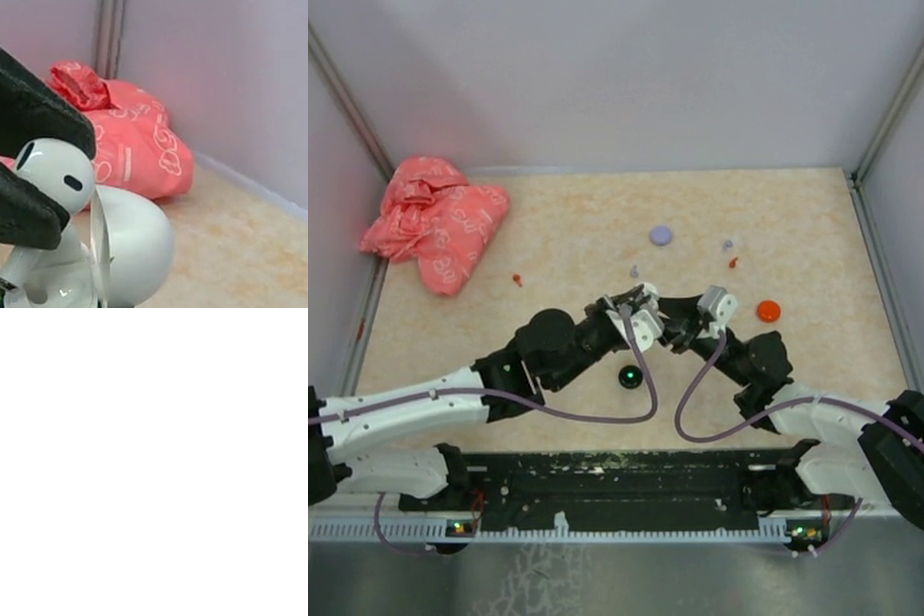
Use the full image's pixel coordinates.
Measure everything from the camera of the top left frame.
> How far is the white earbud located at (56, 173) from where the picture was taken? (Unit: cm)
10.4
> Depth to the point at (307, 11), please. (Unit: cm)
68.9
> From the camera's point of view, is the point at (241, 148) or the point at (66, 115) farther away?
point at (241, 148)
> Measure how far the white earbud located at (56, 173) and the lid located at (133, 247) are from each other. (Unit: cm)
2.2
